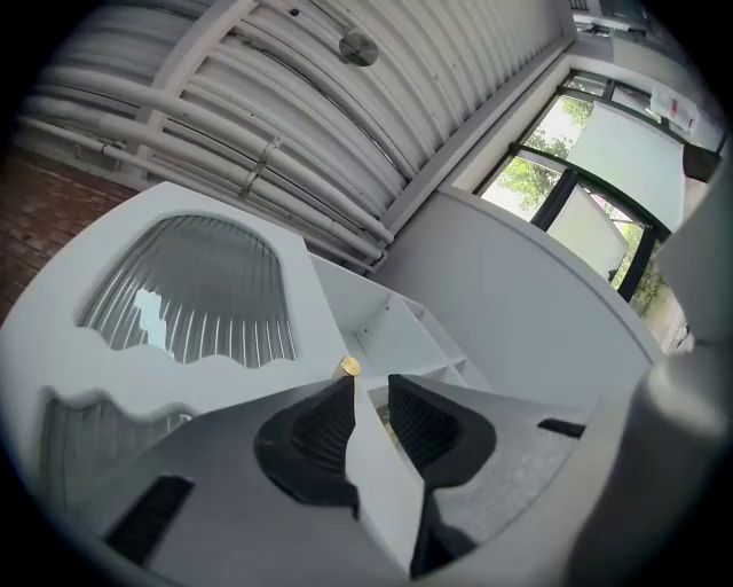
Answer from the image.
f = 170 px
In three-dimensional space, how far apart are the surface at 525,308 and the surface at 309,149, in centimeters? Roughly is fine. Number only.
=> 167
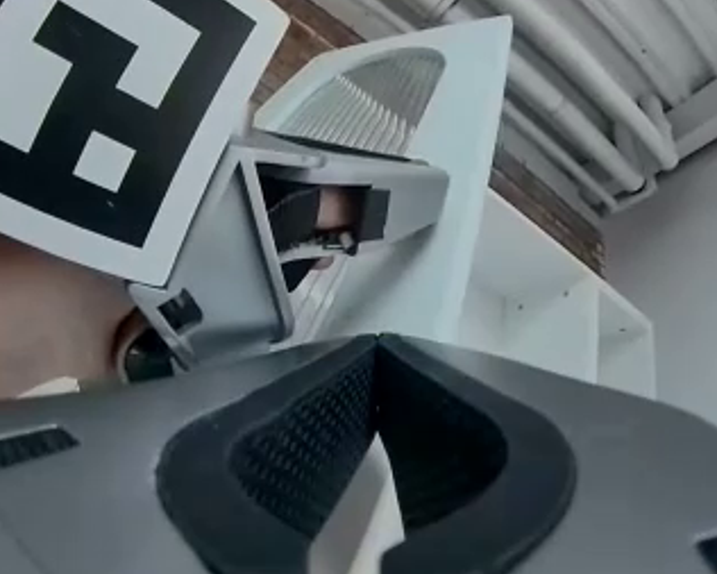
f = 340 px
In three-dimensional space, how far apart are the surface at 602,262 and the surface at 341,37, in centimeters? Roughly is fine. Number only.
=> 139
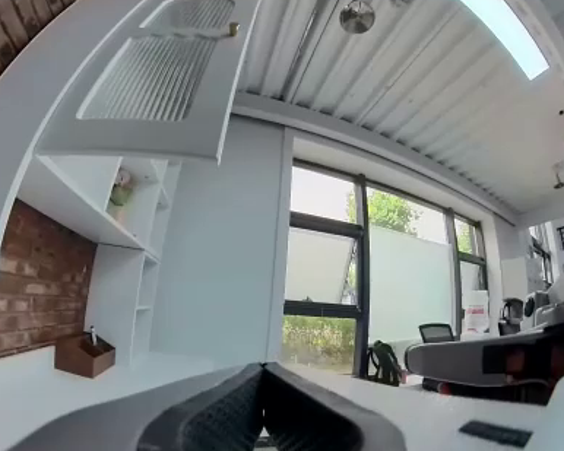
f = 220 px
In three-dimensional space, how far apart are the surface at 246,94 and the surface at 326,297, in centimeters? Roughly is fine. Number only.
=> 208
